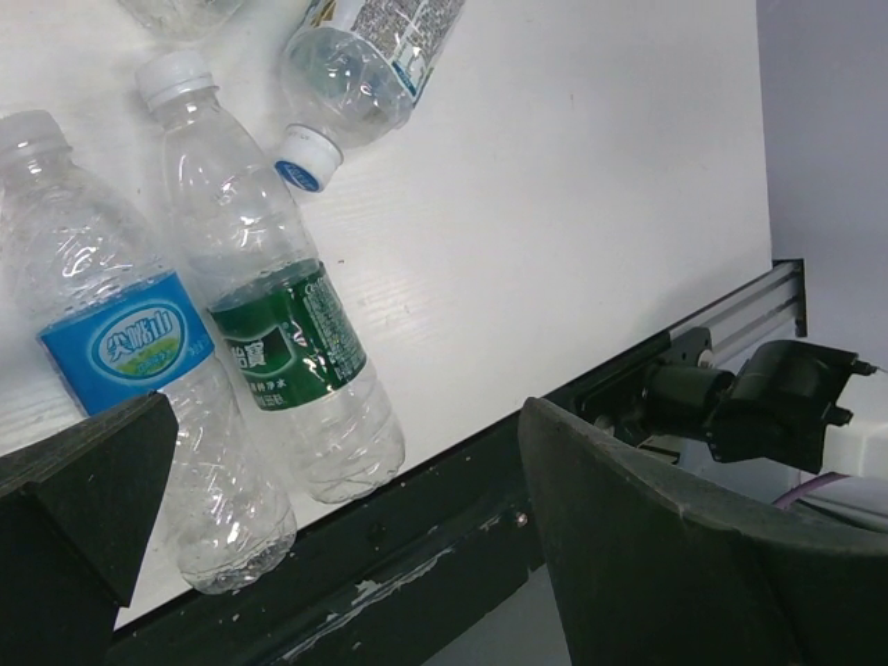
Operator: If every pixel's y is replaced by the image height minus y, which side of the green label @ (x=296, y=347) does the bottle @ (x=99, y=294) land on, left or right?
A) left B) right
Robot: A
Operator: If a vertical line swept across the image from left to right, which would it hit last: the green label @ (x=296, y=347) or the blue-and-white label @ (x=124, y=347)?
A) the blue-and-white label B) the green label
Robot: B
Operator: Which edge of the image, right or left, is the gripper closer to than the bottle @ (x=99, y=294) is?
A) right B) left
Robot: A
